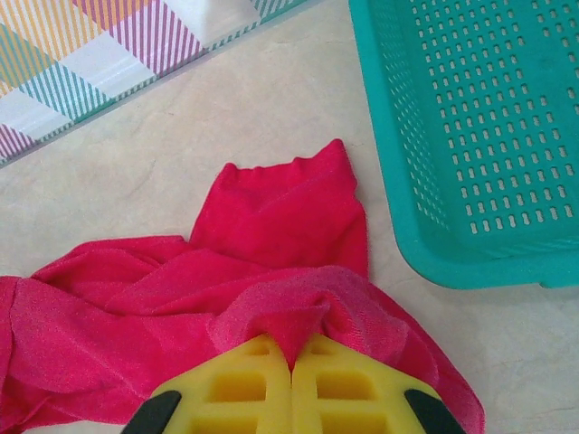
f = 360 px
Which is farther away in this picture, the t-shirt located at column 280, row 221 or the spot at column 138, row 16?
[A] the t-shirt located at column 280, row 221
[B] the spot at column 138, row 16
B
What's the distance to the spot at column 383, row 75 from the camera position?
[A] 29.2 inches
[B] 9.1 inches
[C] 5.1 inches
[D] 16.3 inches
B
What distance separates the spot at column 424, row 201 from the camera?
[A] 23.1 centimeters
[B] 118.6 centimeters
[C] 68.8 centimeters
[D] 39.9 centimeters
A
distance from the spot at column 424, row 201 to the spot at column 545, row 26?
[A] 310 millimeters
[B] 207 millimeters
B
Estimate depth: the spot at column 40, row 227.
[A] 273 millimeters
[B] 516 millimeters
B
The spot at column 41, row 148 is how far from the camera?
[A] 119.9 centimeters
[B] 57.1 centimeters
B
